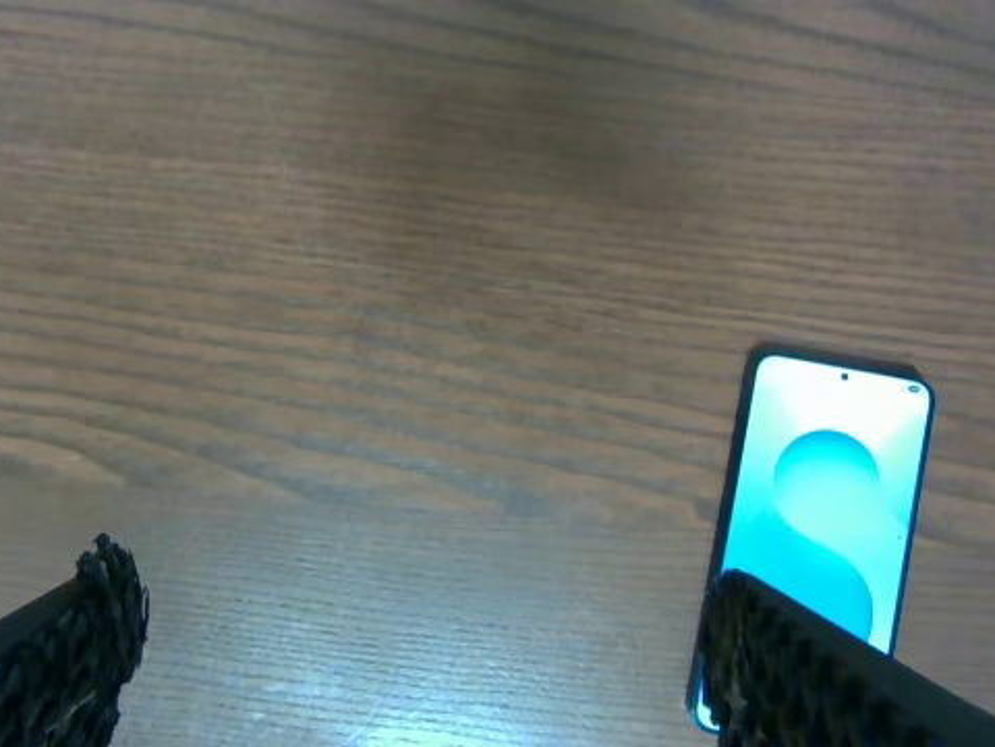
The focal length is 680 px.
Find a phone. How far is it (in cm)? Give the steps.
Position in the image: (834, 422)
Edges: (726, 479), (914, 512)
Apparent span = sqrt((914 - 726)**2 + (512 - 479)**2) = 191 px
Real span ~ 7.6 cm
Depth = focal length * real span / apparent span = 680 * 7.6 / 191 = 27.1 cm
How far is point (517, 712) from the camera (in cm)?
27.9
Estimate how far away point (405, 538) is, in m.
0.282
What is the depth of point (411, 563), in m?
0.282
